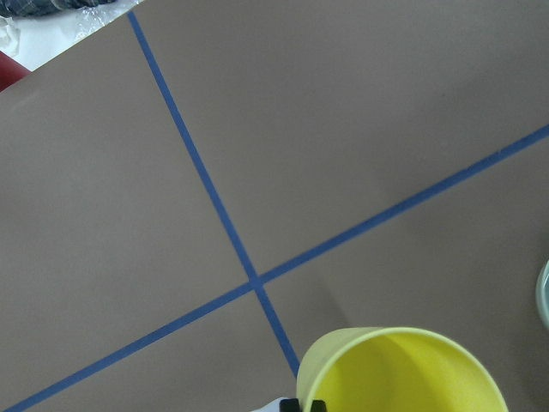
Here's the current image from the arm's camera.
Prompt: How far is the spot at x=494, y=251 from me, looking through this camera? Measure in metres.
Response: 0.356 m

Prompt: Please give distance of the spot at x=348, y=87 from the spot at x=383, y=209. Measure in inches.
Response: 5.4 in

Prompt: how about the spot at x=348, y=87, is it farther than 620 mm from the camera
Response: No

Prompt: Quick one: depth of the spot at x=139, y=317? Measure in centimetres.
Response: 41.9 cm

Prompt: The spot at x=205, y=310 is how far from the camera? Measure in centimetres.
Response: 40.5 cm

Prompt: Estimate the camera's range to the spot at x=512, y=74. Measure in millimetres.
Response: 387 mm

